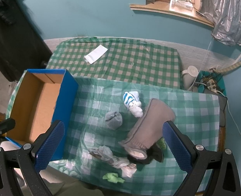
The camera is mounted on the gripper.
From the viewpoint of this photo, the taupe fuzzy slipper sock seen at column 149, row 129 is 12.7 in away.
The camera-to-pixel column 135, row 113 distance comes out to 14.5 in.
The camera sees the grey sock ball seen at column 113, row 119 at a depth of 14.1 in.
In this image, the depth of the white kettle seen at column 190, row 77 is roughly 37.3 in.
